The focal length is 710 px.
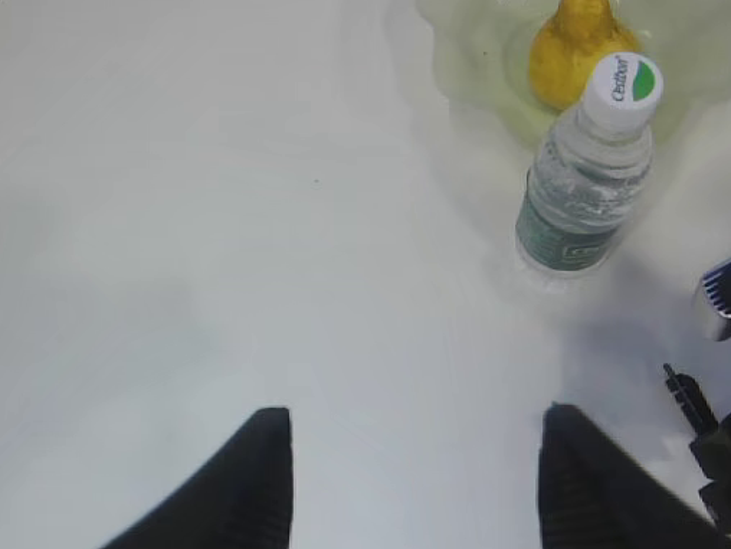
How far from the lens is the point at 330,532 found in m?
0.411

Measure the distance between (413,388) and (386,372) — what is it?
0.020 metres

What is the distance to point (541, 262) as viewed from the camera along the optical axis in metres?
0.433

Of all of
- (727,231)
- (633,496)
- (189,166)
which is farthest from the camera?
(189,166)

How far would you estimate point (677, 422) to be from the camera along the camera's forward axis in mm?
415

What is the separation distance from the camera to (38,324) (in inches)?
18.80

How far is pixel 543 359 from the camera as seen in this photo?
437 millimetres

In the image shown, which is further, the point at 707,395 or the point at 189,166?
the point at 189,166

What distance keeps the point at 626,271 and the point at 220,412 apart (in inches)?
10.76

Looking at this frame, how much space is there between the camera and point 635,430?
0.416 m

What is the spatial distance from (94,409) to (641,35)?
458 millimetres

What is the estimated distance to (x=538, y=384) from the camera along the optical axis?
431mm

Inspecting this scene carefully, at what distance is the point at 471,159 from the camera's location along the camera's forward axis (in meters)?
0.495

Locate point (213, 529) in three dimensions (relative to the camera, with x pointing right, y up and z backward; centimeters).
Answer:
(-1.7, -2.9, -8.2)

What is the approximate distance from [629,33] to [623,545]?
45.5cm

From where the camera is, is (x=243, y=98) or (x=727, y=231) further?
(x=243, y=98)

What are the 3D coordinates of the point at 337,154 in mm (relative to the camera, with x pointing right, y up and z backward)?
(-20, 85, -506)

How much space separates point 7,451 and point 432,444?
0.258 meters

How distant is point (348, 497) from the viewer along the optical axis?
0.417 meters

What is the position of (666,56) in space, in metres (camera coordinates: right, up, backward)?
(0.214, 0.154, -0.495)

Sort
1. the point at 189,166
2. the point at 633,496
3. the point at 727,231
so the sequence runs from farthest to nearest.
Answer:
the point at 189,166, the point at 727,231, the point at 633,496

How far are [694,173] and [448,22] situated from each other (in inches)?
7.87
